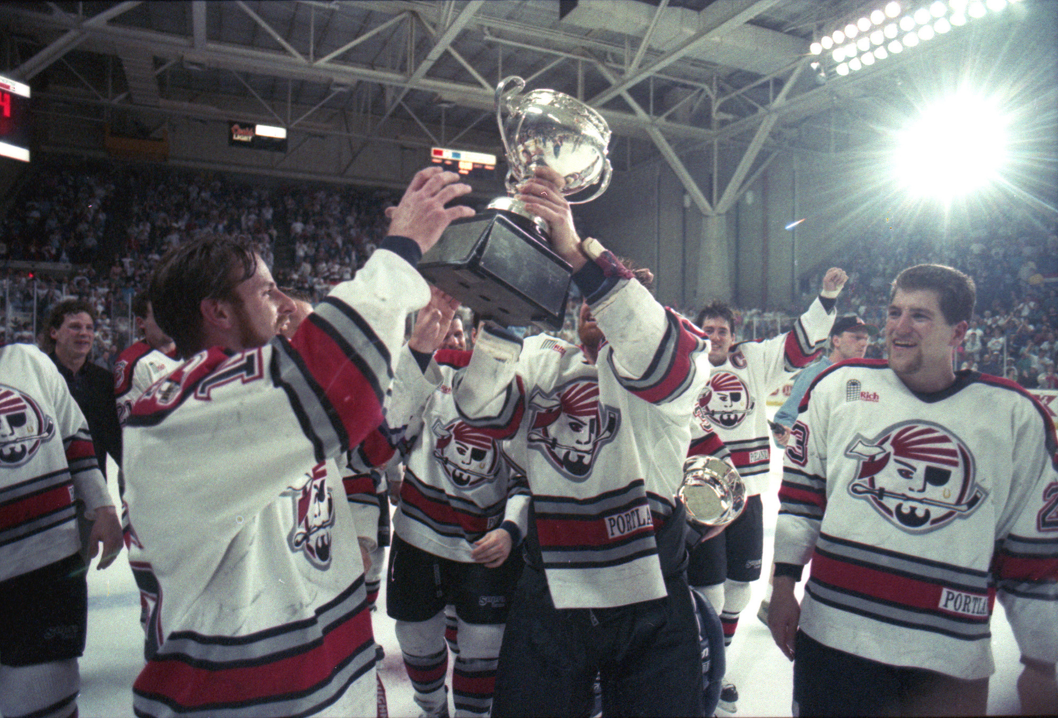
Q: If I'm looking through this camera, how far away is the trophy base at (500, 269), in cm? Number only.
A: 140.6
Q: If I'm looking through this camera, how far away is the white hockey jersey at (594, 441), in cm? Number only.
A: 196.9
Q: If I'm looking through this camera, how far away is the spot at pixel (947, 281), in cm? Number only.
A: 184.1
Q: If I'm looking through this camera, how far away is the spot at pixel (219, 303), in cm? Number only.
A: 138.7
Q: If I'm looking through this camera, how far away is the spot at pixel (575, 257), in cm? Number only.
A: 158.3
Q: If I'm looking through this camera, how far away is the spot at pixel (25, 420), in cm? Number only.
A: 224.4
